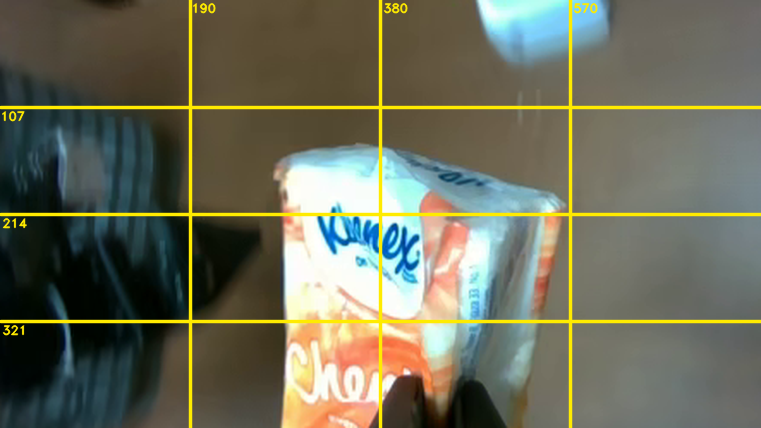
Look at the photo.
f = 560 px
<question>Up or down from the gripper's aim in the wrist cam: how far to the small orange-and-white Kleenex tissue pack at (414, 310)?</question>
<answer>up by 1.8 centimetres</answer>
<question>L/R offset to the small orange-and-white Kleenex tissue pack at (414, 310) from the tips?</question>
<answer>left by 0.5 centimetres</answer>
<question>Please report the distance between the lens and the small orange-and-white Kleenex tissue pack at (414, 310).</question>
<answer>9.0 centimetres</answer>
